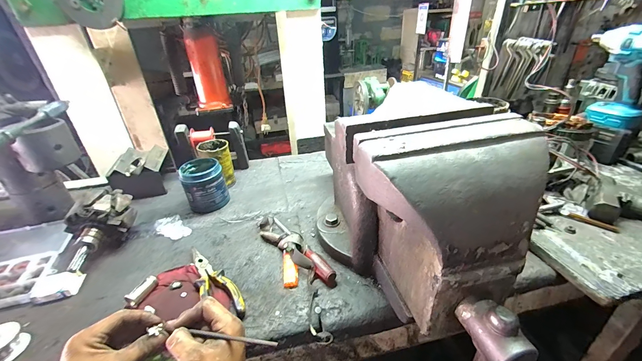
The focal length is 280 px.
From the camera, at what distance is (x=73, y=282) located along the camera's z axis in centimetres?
50.1

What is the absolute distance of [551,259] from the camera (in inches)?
18.34

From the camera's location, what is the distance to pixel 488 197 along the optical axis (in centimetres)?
25.7

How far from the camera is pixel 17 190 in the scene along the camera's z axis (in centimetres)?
57.4

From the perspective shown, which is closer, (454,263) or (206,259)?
(454,263)

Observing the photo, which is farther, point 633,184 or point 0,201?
point 0,201

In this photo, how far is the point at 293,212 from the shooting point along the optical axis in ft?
2.143

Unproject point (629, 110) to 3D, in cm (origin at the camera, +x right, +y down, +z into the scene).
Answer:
(70.1, -15.9, 63.8)

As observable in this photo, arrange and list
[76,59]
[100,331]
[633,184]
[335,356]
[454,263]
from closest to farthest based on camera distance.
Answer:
[454,263]
[100,331]
[335,356]
[633,184]
[76,59]

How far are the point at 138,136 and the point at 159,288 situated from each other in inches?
37.23

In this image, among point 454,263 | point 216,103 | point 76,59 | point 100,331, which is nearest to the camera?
point 454,263

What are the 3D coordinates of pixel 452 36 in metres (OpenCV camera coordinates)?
(0.321, -0.351, 0.684)

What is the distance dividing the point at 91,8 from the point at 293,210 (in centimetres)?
69.5

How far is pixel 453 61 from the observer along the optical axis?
0.693 metres

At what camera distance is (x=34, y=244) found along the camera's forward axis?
56.6 cm

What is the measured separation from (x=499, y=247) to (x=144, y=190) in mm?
762

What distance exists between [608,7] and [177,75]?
136.1 centimetres

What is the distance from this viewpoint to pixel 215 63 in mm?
949

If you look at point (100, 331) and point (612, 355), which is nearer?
point (100, 331)

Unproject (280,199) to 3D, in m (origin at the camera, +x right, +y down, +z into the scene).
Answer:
(-0.100, 0.046, 0.695)

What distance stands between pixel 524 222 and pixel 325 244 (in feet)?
1.030

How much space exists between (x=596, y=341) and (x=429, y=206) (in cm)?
94.6

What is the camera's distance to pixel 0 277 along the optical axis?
504mm
